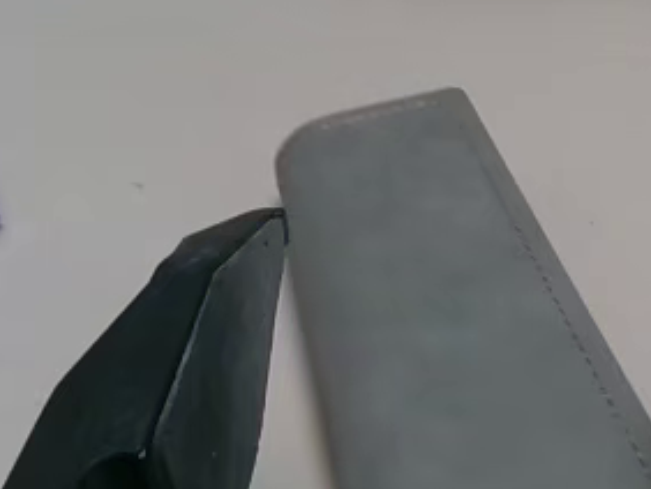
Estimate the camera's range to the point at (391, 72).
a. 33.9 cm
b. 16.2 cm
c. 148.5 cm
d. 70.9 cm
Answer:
a.
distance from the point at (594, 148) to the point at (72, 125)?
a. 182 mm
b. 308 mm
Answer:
a.
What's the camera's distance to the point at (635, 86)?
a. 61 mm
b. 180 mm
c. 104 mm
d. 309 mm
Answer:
d.
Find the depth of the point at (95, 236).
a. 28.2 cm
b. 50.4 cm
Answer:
a.
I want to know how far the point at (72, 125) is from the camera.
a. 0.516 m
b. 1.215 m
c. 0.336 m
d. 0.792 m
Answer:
c.
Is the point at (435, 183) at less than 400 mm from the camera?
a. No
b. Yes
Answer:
b.
